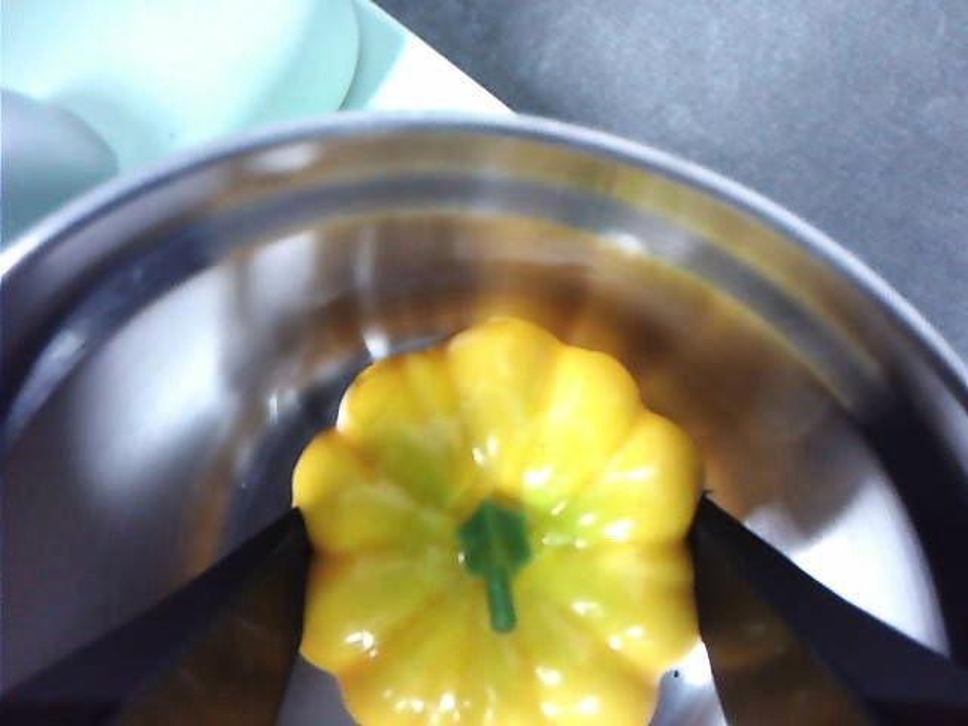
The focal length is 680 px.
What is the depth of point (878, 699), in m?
0.066
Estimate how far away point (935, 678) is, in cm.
6.9
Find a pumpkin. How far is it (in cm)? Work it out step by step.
Location: (499, 528)
Edges: (307, 522), (690, 522)
Apparent size = 690 − 307 = 383 px
Actual size ≈ 5.9 cm
Distance from the camera = focal length × actual size ÷ apparent size = 680 × 5.9 ÷ 383 = 10.5 cm
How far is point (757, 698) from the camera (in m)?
0.081
